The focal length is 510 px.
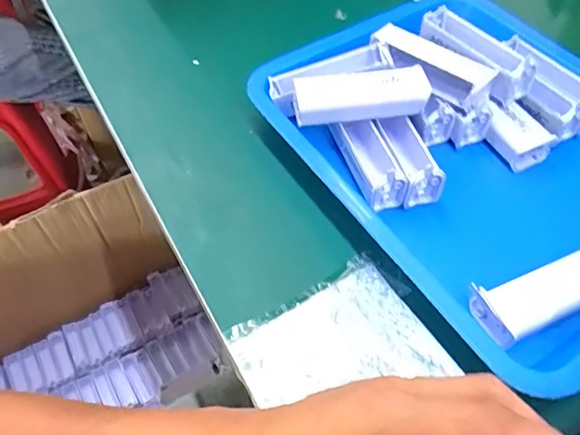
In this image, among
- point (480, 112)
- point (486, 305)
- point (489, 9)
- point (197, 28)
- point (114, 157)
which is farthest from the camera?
point (114, 157)

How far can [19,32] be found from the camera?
0.859 metres

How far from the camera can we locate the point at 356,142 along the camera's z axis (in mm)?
418

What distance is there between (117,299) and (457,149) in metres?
0.812

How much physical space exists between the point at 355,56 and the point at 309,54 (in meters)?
0.050

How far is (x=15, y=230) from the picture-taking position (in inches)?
30.42

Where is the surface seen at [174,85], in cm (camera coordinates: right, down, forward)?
(-19.4, -22.2, 85.0)

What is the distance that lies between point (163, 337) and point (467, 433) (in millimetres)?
875

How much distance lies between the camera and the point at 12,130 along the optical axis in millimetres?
1101

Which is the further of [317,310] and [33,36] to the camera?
[33,36]

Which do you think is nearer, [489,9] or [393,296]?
[393,296]

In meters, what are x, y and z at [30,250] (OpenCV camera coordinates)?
(-0.413, 0.052, 0.799)

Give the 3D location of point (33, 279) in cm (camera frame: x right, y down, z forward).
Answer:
(-41.6, 10.0, 81.3)

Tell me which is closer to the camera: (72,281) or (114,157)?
(72,281)

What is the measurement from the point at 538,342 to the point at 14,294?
776 mm

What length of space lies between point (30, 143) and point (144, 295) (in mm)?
469

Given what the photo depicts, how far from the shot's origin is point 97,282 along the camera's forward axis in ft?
2.906

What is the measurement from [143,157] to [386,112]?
68.7cm

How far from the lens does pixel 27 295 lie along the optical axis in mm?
829

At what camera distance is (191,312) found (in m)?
1.036

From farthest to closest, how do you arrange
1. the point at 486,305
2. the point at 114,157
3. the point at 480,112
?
the point at 114,157 > the point at 480,112 > the point at 486,305

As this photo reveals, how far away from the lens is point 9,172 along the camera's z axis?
1386mm

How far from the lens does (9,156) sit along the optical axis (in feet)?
5.199
